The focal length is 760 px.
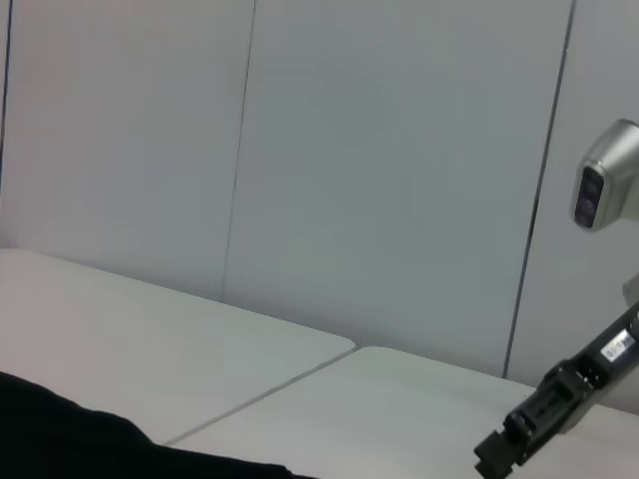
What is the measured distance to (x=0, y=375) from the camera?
627 millimetres

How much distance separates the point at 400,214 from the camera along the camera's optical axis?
2.989ft

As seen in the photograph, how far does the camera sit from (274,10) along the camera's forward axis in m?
0.95

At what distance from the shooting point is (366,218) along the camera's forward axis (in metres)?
0.93

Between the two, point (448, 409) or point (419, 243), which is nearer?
point (448, 409)

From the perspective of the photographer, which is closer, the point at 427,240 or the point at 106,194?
the point at 427,240

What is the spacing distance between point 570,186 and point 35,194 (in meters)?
0.74

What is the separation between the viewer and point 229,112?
3.237ft

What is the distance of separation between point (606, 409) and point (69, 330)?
0.56 meters

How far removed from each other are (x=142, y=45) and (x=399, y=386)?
0.57 m

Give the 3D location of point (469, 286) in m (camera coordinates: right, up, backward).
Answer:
(0.172, -0.054, -0.887)

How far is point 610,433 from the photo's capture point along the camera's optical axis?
739 millimetres

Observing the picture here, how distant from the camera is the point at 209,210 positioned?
1016mm

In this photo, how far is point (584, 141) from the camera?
823 mm

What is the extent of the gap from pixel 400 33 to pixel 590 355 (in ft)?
1.64

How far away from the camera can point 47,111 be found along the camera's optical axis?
1.09m

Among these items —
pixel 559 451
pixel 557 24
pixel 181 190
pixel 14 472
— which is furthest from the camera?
pixel 181 190

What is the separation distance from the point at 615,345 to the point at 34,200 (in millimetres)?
874

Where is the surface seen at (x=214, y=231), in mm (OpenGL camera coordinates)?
(-140, 10, -1017)

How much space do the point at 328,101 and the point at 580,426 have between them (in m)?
0.46

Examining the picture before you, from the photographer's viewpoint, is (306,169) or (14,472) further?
(306,169)

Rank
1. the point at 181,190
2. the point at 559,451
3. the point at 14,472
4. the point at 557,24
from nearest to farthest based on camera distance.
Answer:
the point at 14,472 < the point at 559,451 < the point at 557,24 < the point at 181,190

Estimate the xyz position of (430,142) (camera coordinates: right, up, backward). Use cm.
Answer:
(12.8, 11.2, -88.8)
